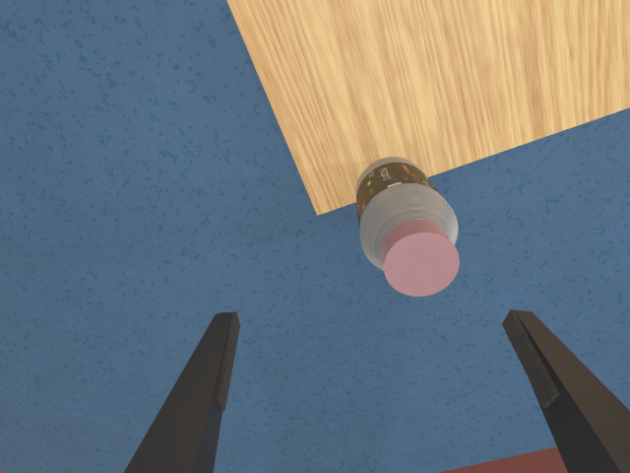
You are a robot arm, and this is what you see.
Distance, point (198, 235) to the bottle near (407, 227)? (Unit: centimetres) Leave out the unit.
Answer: 16.4
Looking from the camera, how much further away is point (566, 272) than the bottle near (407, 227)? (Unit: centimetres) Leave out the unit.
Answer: 10.3
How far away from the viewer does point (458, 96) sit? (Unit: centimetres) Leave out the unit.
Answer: 20.1
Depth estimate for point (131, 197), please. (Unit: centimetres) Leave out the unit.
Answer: 24.4
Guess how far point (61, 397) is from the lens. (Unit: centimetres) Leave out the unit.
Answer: 34.0
